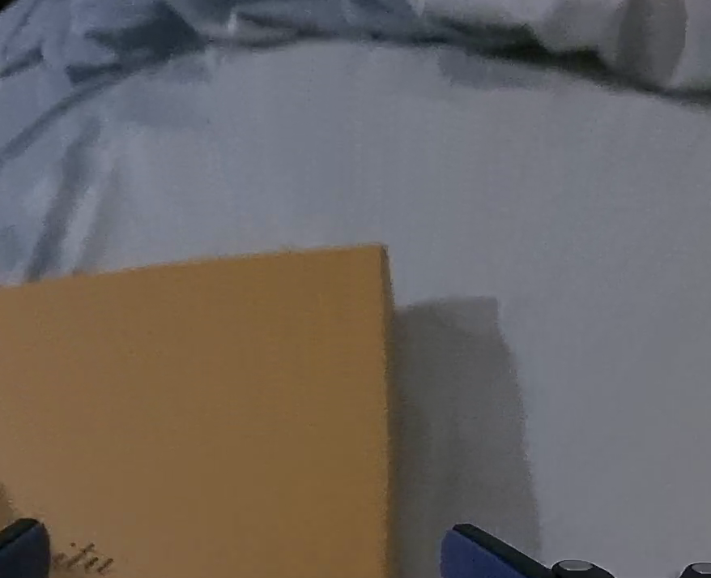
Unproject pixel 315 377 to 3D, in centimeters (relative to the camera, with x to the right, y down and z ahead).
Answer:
(-1.3, 2.9, 20.2)

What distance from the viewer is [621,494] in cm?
21.9

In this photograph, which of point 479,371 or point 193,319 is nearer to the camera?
point 193,319

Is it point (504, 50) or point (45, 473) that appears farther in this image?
point (504, 50)

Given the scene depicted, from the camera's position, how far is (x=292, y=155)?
0.36 metres

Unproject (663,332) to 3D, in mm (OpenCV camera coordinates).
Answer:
(147, 15, 262)

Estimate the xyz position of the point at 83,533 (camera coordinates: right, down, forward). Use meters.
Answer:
(-0.088, 0.079, 0.173)

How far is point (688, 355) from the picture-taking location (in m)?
0.25

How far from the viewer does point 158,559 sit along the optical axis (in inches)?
6.52

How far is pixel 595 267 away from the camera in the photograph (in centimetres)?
28.9

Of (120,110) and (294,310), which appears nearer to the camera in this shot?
(294,310)

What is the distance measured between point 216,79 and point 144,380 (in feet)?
0.98

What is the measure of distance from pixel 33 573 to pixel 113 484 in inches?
3.47

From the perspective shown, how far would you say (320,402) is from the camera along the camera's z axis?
0.20 metres

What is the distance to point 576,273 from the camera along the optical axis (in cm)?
28.8

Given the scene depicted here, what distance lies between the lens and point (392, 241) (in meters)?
0.31

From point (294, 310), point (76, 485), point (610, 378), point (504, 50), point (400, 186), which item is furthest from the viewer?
point (504, 50)

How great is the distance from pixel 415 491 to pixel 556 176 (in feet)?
0.65

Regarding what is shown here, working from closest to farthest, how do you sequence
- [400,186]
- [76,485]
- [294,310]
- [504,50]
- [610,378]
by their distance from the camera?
[76,485], [294,310], [610,378], [400,186], [504,50]

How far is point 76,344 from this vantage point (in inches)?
8.75

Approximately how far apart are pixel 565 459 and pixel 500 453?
28 millimetres

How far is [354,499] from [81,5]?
0.48 meters

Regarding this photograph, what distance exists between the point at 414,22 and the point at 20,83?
37.1 centimetres
